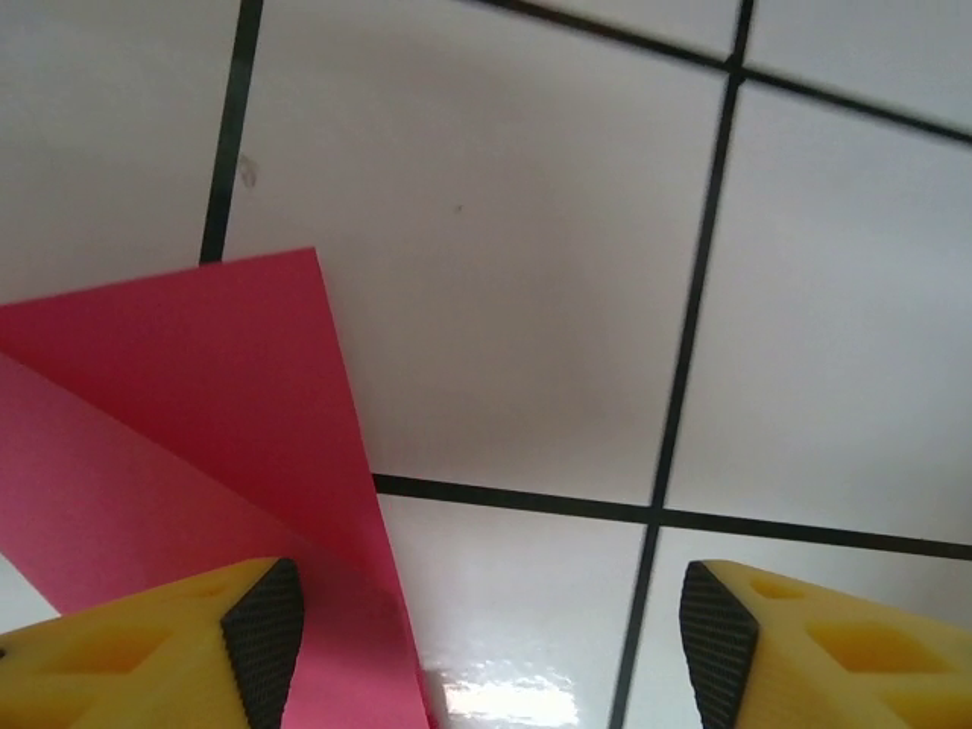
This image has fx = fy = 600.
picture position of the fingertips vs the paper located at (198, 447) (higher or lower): lower
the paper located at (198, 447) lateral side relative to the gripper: left
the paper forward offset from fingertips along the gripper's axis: 25mm
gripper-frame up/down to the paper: 9mm up
